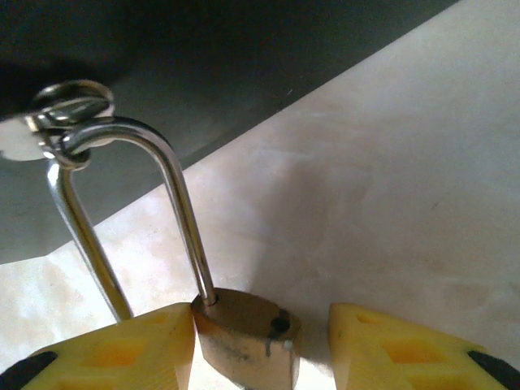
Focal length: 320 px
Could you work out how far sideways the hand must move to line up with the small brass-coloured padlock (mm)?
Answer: left: 4 millimeters
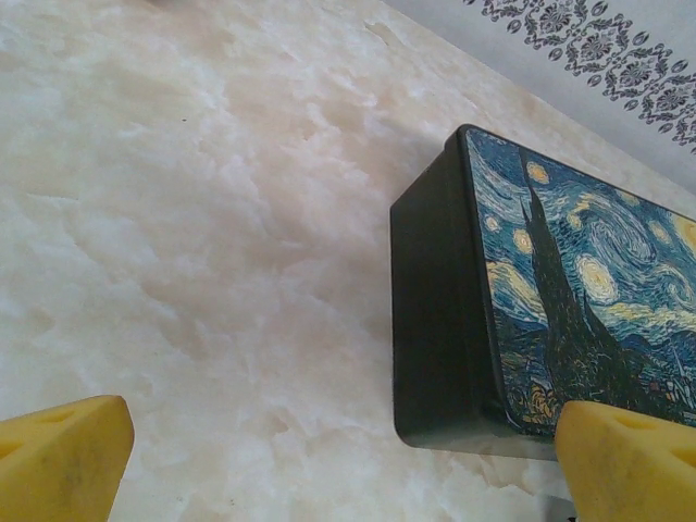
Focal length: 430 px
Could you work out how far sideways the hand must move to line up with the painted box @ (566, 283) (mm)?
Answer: right: 120 millimeters
